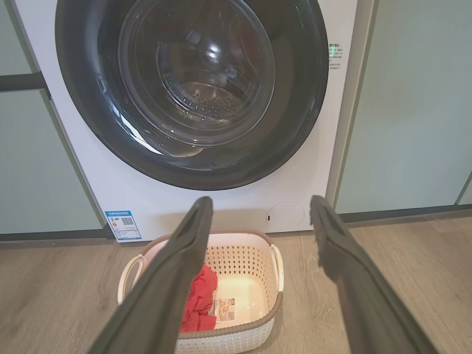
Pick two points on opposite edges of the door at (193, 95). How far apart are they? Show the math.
Actual size ≈ 47.9 cm
Opposite edges: (70, 95), (324, 95)
Size in pixels = 324 - 70 = 254 px
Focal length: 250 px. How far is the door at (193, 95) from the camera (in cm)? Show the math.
Distance = focal length * actual size / size in pixels = 250 * 47.9 / 254 = 47.1 cm
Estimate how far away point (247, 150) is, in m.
0.549
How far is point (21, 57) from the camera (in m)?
0.431
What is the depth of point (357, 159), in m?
0.639
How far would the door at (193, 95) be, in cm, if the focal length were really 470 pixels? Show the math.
Distance = focal length * actual size / size in pixels = 470 * 47.9 / 254 = 88.6 cm
